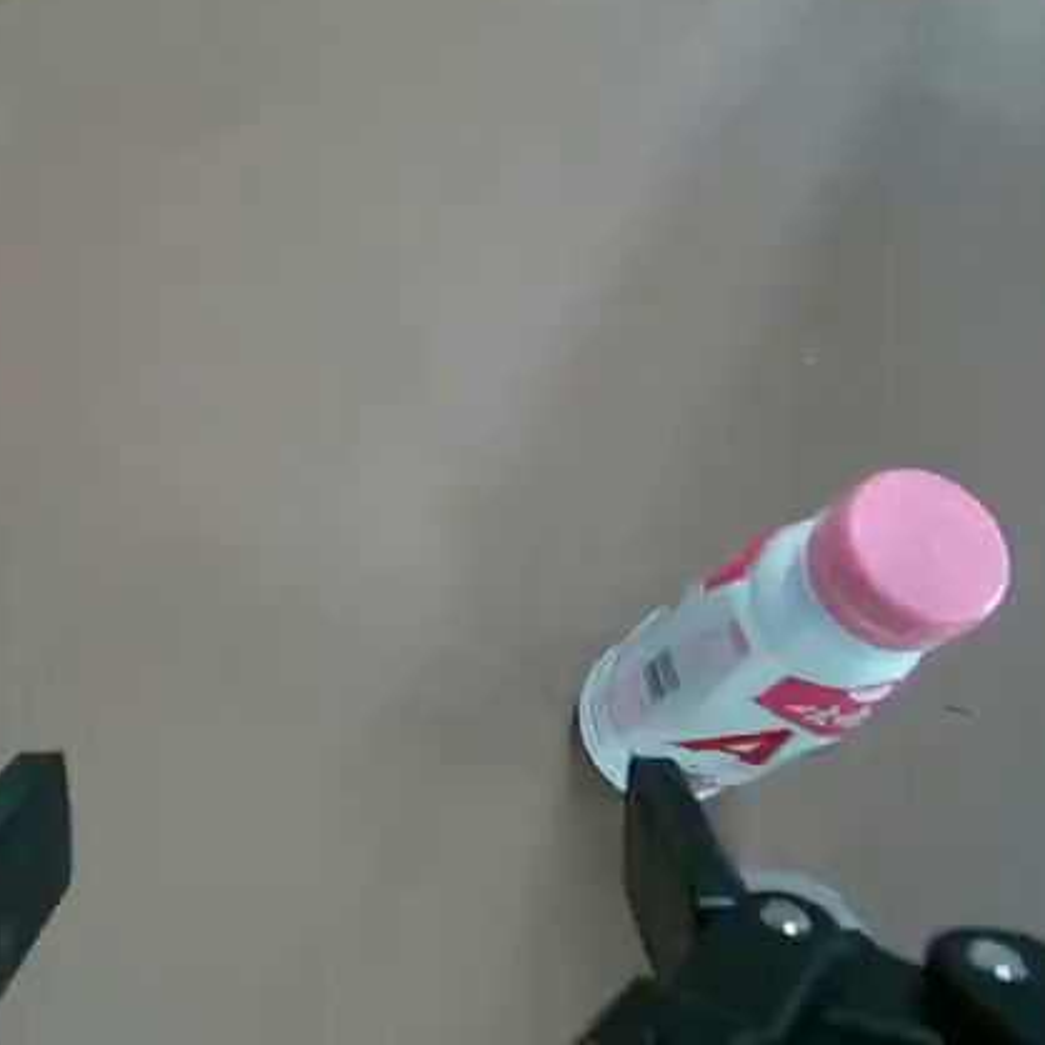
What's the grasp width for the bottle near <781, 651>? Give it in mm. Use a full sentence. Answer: From the image, the width of the bottle near <781, 651> is estimated at 55mm.
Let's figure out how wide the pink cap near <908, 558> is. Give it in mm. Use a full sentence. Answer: To fit around the pink cap near <908, 558>, the fingers should spread 43mm.
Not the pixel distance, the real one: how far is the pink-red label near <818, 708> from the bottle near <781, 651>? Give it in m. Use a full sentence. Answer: The segment joining the pink-red label near <818, 708> and the bottle near <781, 651> has a length of 0.023m.
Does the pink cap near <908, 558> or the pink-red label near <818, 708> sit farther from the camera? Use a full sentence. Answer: Between the pink cap near <908, 558> and the pink-red label near <818, 708>, the one lying at greater depth is the pink-red label.
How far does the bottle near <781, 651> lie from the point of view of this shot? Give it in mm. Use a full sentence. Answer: The camera is separated from the bottle near <781, 651> by 252mm.
